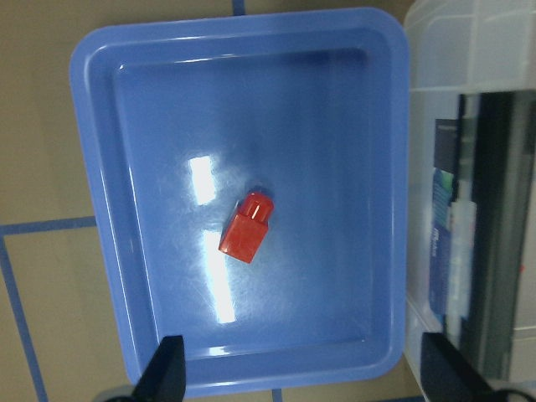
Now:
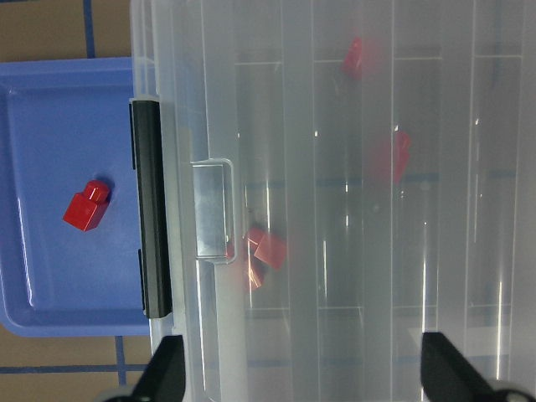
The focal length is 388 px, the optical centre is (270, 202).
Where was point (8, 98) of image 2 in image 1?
[116, 78]
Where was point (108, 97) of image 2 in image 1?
[265, 73]
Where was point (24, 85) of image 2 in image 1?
[144, 59]
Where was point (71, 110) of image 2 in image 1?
[211, 93]
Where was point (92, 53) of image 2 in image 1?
[241, 7]
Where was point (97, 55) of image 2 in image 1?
[248, 10]
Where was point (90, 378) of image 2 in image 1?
out of view
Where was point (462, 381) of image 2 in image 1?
on the gripper
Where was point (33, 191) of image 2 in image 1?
[158, 211]
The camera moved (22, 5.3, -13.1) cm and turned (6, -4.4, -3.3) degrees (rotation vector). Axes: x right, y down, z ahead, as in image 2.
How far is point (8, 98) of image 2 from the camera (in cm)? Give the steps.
Match in image 1: (116, 78)
Lens distortion: small
Corrected for the turn = (116, 78) rotated by (-6, 4.4, 3.3) degrees = (159, 117)
Parallax in x = 159 − 8 = 151 px
Pixels from centre = 159 − 270 = -111 px
Depth = (focal length × move right − pixels from centre × move ahead) / parallax = (388 × 22 − (-111) × (-13.1)) / 151 = (8536 − 1454.1) / 151 = 7081.9 / 151 = 46.9 cm
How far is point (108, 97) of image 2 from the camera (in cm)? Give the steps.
Match in image 1: (265, 73)
Lens distortion: small
Corrected for the turn = (265, 73) rotated by (-6, 4.4, 3.3) degrees = (301, 117)
Parallax in x = 301 − 108 = 193 px
Pixels from centre = 301 − 270 = 31 px
Depth = (focal length × move right − pixels from centre × move ahead) / parallax = (388 × 22 − 31 × (-13.1)) / 193 = (8536 − (-406.1)) / 193 = 8942.1 / 193 = 46.3 cm
